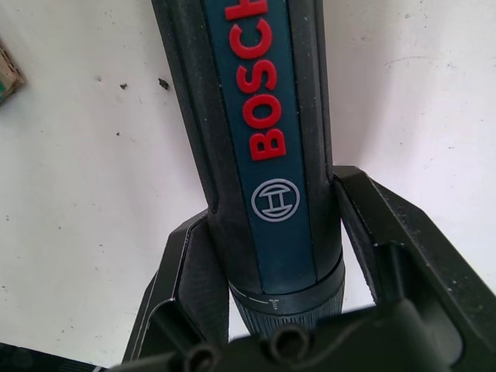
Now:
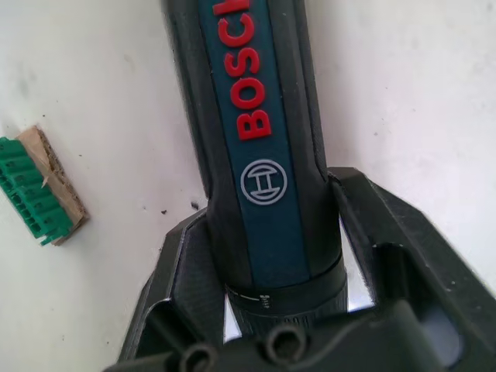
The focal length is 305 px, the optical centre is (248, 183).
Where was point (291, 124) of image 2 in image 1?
moved
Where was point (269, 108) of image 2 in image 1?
moved
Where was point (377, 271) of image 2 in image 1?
on the gripper
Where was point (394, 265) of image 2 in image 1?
on the gripper
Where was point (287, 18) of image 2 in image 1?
moved
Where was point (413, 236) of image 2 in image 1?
on the gripper
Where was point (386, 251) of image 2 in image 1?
on the gripper
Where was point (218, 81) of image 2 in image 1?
moved
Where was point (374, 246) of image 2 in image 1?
on the gripper
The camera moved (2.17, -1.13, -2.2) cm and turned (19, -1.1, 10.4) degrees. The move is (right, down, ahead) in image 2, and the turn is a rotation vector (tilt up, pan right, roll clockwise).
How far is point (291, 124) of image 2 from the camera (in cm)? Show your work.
In image 1: it moved, so can't triangulate
Depth by eye ≈ 7.1 cm
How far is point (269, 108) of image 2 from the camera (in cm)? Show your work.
In image 1: it moved, so can't triangulate
Depth by eye ≈ 6.9 cm
